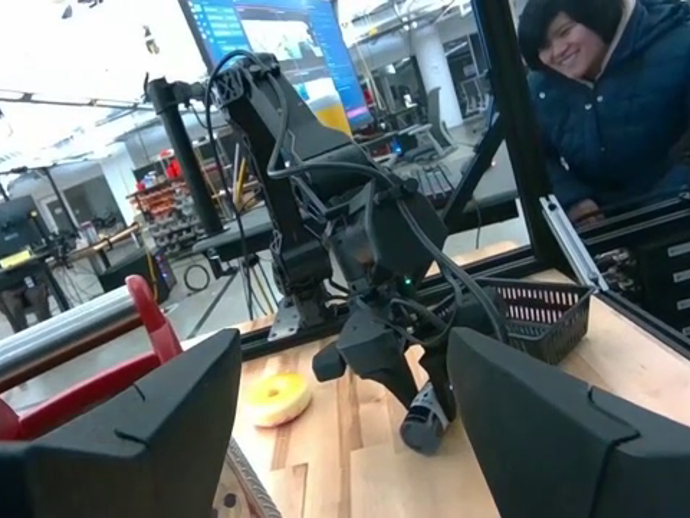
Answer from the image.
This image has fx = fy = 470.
[request] How far does the spot at (509,494) lie from the point of view of this shot?
(A) 84 millimetres
(B) 150 millimetres
[reply] A
[request] Camera-wise, the spot at (62,88) or the spot at (46,360), which is closer?
(A) the spot at (62,88)
(B) the spot at (46,360)
[reply] B
[request] Which is at a greater distance from the camera, the spot at (286,410) or the spot at (12,281)?
(A) the spot at (286,410)
(B) the spot at (12,281)
[reply] B
